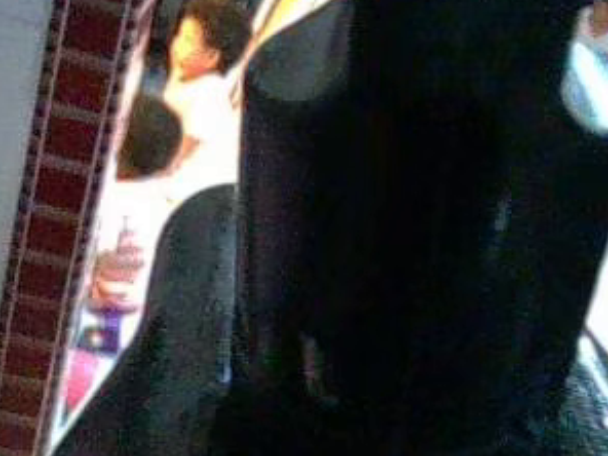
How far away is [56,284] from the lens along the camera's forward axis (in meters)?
0.792

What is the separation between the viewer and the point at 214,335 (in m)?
0.068

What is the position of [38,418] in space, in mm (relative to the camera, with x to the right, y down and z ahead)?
(-277, 197, 859)

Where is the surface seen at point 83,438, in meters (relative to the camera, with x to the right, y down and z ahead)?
(-0.017, 0.016, 0.062)

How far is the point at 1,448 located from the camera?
0.875m

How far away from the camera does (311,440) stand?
0.060 m

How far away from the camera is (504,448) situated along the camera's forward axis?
0.061 meters

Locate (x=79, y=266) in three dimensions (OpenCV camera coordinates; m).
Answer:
(-0.213, 0.036, 0.785)

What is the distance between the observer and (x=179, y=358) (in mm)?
66

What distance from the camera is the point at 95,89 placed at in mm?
705

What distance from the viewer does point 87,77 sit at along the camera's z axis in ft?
2.296

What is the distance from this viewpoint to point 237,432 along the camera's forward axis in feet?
0.207
